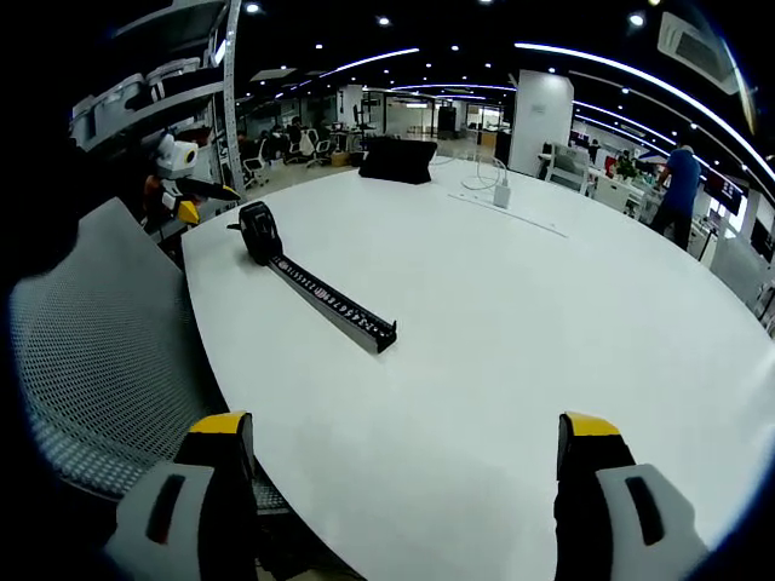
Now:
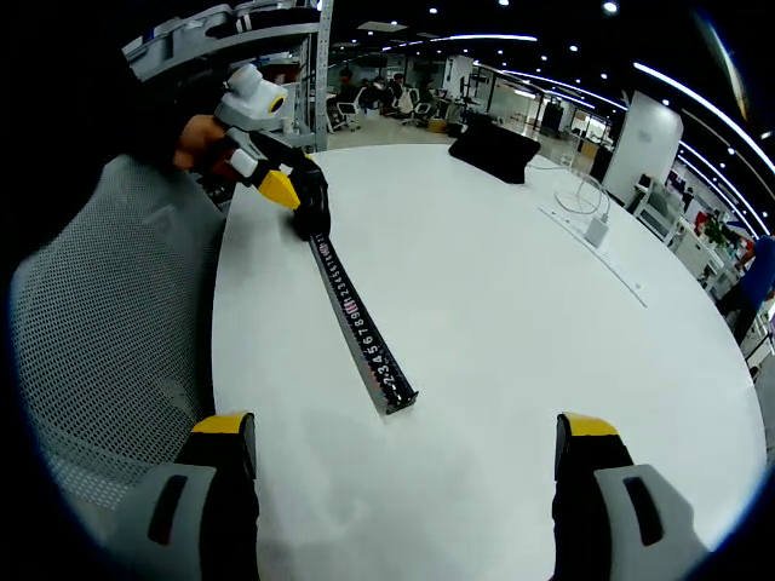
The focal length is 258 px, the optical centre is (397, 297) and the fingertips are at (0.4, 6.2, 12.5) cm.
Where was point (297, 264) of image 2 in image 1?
[262, 285]
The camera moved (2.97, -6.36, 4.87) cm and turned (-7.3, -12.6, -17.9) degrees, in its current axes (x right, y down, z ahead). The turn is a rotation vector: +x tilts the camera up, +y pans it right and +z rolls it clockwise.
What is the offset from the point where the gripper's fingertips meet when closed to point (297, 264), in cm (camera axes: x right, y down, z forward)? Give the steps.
Same point in image 1: (262, 285)
Lens distortion: too large to triangulate
Depth by eye ≈ 28.4 cm
Right of the camera ≈ -11.7 cm
Down from the camera ≈ -3.9 cm
Offset = (right, down, depth) - fingertips = (-11.7, -3.9, 28.4) - (0.4, 6.2, 12.5) = (-12.1, -10.1, 15.9) cm
Between the fingers? no
